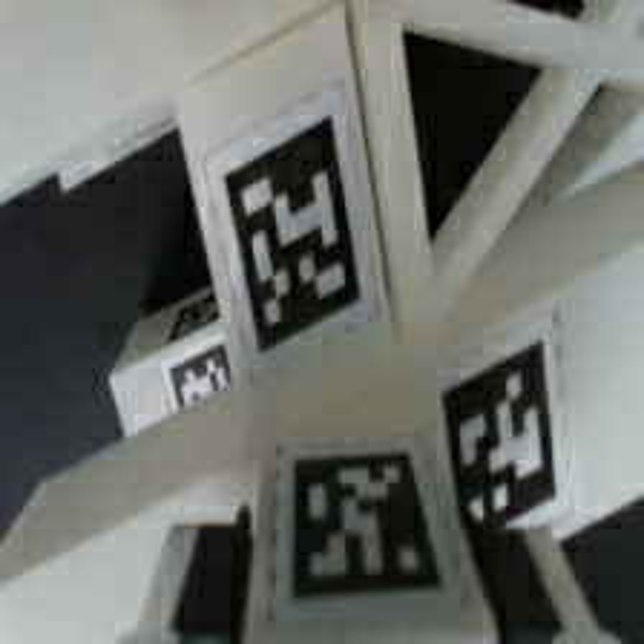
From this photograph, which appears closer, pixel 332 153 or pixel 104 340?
pixel 332 153

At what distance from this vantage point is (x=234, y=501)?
0.086 meters

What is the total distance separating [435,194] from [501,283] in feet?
0.290

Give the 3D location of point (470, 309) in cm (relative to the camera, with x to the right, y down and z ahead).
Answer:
(2.9, -0.1, 9.0)

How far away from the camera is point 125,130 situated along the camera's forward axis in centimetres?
8.2

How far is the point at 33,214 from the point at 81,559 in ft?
0.395

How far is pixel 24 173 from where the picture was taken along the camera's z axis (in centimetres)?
7.9

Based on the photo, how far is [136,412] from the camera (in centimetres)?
15.7

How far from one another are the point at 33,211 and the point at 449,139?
16.1 centimetres

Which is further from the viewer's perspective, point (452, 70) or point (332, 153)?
point (452, 70)

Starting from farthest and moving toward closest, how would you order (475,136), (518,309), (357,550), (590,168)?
1. (475,136)
2. (590,168)
3. (518,309)
4. (357,550)

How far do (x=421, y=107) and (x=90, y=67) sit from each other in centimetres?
12.4

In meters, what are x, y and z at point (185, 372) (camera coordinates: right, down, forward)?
(-0.048, 0.011, 0.156)

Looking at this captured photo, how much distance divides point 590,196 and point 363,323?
6.0cm

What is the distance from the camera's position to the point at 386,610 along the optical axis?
0.178ft

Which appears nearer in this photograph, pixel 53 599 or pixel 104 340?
pixel 53 599

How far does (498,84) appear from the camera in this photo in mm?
171

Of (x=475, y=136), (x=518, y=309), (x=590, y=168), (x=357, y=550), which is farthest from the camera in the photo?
(x=475, y=136)

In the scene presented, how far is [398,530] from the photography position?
0.062 m

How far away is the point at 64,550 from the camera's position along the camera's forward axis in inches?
3.45

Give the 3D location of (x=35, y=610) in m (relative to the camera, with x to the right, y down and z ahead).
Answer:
(-0.057, 0.032, 0.089)

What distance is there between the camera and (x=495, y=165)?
0.095 m

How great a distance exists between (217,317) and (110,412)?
0.215ft
